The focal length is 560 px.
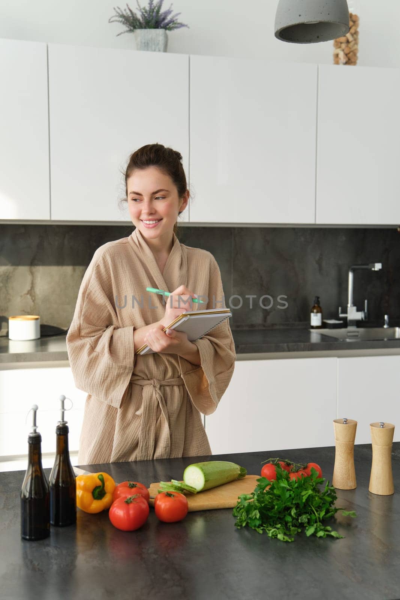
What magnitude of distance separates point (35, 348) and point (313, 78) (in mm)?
1995

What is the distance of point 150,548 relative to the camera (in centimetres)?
103

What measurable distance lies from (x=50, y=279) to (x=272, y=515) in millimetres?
2361

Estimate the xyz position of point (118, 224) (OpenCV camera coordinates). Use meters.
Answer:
(-0.43, -0.40, 2.98)

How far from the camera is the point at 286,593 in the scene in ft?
2.97

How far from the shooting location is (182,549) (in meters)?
1.03

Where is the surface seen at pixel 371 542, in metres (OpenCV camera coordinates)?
(0.32, 0.46, 1.06)

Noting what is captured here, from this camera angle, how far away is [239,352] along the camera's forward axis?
276 cm

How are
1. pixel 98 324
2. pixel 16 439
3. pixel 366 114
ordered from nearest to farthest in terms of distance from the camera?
pixel 98 324
pixel 16 439
pixel 366 114

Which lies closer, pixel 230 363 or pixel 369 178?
pixel 230 363

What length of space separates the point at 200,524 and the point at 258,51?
2929 millimetres

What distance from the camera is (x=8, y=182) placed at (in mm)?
2719

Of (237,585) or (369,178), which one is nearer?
(237,585)

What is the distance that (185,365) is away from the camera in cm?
170

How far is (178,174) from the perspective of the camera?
1.75 m

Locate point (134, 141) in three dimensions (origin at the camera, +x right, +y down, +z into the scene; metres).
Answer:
(-0.33, -0.79, 2.82)

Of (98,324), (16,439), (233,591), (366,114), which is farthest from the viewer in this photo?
(366,114)

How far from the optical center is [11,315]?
3.14m

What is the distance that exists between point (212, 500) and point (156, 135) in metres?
2.08

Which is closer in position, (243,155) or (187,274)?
(187,274)

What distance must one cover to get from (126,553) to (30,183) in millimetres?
2124

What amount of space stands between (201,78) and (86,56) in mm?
576

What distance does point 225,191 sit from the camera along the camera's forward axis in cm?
294
